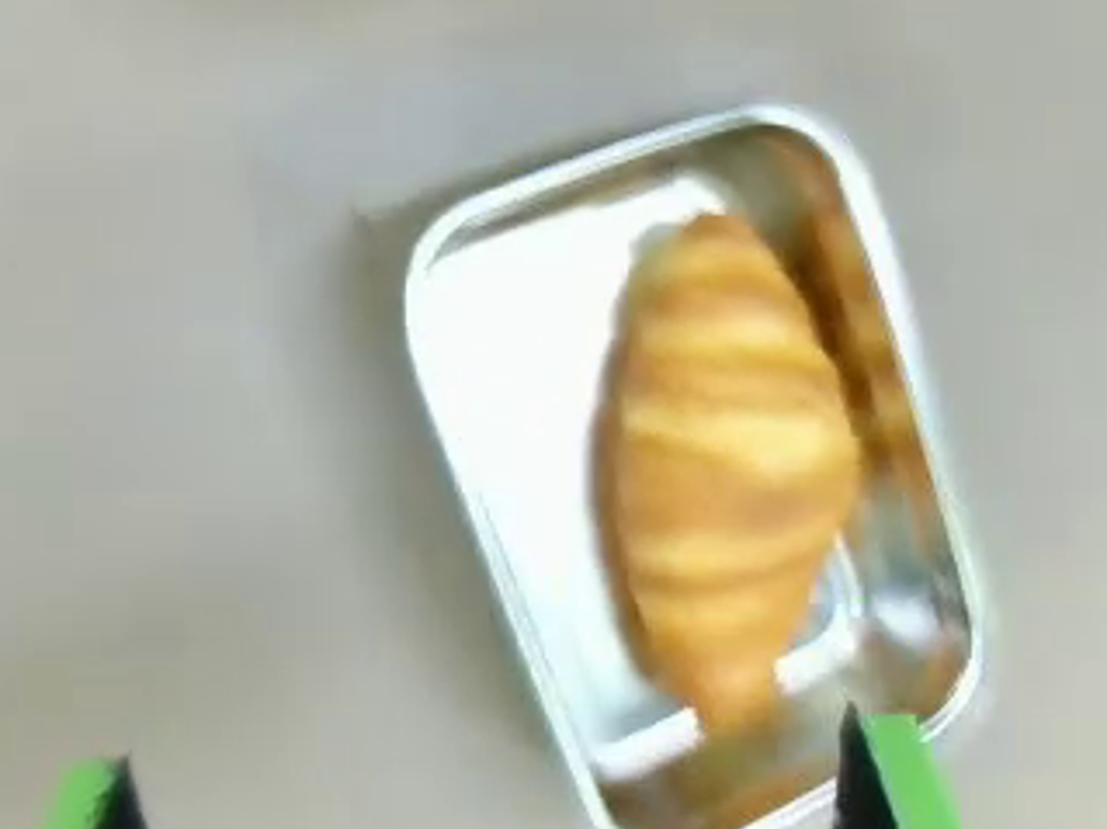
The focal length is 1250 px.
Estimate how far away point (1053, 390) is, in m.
0.403
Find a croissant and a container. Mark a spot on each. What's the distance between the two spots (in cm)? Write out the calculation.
Croissant: at (727, 435), depth ≈ 32.3 cm
Container: at (518, 275), depth ≈ 34.6 cm
Gap across the image ≈ 7.0 cm
Depth gap = 34.6 - 32.3 = 2.3 cm
Distance = √(gap across the image² + depth gap²) = √(7.0² + 2.3²) = 7.4 cm
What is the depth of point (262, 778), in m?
0.340
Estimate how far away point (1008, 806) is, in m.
0.415
